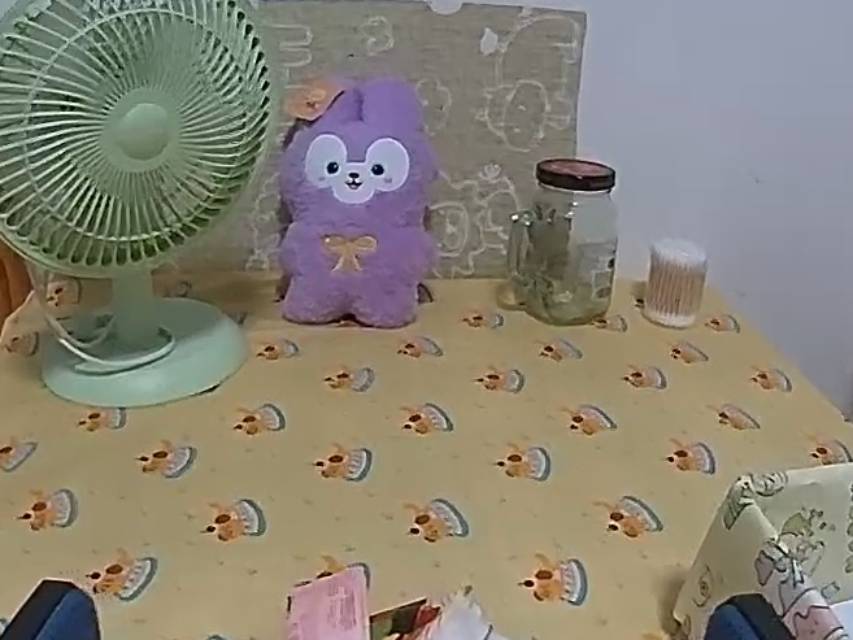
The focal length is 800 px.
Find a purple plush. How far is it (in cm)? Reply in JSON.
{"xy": [356, 209], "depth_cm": 67.3}
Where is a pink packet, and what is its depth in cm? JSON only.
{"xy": [330, 612], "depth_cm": 35.9}
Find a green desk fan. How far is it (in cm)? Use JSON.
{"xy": [122, 164], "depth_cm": 45.6}
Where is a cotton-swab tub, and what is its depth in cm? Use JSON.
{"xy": [677, 283], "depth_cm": 71.1}
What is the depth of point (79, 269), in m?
0.50
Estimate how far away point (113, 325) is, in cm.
62.1
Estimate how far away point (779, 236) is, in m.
0.83
